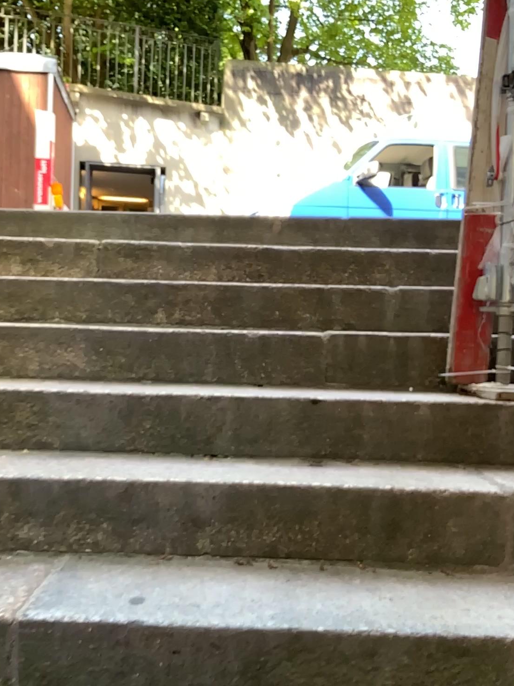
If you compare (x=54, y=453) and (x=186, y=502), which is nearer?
(x=186, y=502)

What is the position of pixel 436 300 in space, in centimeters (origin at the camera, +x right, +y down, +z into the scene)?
(62, -15, 259)

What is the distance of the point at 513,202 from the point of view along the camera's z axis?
2079 millimetres

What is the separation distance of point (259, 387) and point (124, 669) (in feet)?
3.52

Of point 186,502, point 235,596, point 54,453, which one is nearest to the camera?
point 235,596

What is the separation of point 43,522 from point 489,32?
1.77 metres

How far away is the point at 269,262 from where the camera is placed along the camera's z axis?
2890 mm

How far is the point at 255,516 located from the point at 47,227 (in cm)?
171

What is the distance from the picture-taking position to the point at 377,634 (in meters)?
1.30

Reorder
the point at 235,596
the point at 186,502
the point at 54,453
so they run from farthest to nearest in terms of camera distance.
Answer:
the point at 54,453
the point at 186,502
the point at 235,596

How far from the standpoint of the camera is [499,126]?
2123 mm

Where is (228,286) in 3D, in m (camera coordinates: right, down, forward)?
(-0.10, -0.20, 2.65)

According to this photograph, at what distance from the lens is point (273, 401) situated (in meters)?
2.00

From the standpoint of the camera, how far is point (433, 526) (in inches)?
64.7

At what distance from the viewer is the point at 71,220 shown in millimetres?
2949

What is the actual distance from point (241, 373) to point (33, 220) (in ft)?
3.93

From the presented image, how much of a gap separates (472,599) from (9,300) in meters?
1.82

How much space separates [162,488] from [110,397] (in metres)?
0.42

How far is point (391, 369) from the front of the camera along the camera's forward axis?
7.46 feet

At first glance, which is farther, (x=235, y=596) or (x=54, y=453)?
(x=54, y=453)

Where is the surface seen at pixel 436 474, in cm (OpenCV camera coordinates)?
(43, 31, 179)

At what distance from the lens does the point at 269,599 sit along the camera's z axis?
141 cm
